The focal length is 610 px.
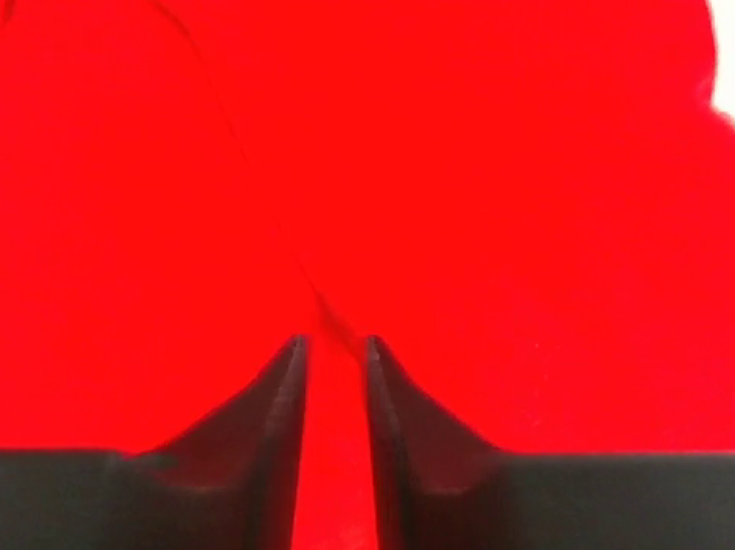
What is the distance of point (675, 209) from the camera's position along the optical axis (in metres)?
0.153

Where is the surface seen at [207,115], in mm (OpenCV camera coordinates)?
(-40, -40, 150)

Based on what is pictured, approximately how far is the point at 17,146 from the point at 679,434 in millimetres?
185

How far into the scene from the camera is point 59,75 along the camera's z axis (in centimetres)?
14.6

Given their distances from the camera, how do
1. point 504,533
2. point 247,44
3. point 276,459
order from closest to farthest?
point 504,533 → point 276,459 → point 247,44

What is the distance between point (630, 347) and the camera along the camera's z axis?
0.158 m

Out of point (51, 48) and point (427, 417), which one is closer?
point (427, 417)

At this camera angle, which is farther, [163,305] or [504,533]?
[163,305]

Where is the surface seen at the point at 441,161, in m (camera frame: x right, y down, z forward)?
(0.018, -0.027, 0.149)

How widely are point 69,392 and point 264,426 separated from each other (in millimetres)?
99

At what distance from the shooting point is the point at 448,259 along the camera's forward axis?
6.02 inches

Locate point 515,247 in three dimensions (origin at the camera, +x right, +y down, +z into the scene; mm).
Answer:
(36, -7, 153)

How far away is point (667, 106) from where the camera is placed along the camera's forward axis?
0.486 feet

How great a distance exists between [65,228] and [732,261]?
169mm

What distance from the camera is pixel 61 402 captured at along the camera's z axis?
162 millimetres

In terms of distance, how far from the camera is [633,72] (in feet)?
0.480

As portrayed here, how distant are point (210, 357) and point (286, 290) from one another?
2.8 cm

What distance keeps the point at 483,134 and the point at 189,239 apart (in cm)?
7.8

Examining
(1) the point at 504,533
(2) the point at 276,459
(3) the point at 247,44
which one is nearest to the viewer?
(1) the point at 504,533

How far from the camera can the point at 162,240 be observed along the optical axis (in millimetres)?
154

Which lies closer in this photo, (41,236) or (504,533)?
(504,533)

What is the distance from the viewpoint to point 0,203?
0.151m

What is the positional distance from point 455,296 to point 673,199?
0.192 feet
